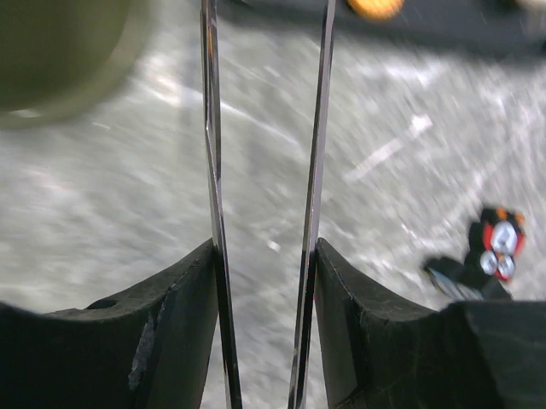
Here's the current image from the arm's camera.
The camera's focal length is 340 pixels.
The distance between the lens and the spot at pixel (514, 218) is 0.313 meters.
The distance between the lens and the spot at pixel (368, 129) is 0.271 meters.
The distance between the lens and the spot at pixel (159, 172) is 0.224 meters.
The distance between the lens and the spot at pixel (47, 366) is 0.044 meters.
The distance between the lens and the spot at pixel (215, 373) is 0.255 meters.
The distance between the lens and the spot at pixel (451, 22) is 0.283 meters.
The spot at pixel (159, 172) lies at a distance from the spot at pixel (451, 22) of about 0.270 meters.
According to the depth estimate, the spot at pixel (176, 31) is 0.217 meters from the camera.
